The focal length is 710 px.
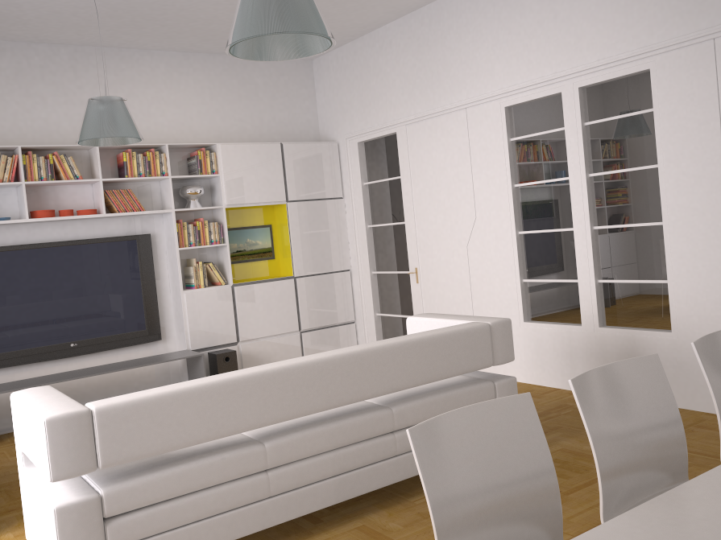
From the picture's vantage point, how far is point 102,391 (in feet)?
22.6

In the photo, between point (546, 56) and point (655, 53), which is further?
point (546, 56)

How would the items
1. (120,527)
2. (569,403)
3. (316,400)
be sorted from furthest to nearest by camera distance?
(569,403), (316,400), (120,527)

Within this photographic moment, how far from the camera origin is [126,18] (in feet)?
20.3

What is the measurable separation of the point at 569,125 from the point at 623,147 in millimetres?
481

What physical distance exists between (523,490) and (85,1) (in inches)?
208

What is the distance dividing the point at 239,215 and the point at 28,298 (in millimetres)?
2290

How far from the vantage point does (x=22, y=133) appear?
21.6 feet

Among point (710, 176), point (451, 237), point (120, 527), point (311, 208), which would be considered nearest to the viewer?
point (120, 527)

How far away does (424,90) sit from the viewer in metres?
6.84

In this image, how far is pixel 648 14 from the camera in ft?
16.0

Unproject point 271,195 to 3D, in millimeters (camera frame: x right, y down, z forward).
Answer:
(-949, -795, 7623)

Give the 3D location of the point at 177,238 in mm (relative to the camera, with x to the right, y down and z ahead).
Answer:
(-1810, -312, 7046)

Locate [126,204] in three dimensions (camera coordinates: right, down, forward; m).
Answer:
(-2.24, -0.63, 6.80)

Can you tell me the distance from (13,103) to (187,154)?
5.52 ft

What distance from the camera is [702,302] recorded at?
482cm

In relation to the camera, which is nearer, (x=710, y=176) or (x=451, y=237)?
(x=710, y=176)

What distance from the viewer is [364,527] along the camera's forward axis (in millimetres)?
3548

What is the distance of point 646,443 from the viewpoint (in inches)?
94.9

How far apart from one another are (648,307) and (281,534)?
314 centimetres

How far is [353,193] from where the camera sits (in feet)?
26.1

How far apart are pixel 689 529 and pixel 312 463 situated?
2.11m

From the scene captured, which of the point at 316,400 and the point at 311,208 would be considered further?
the point at 311,208
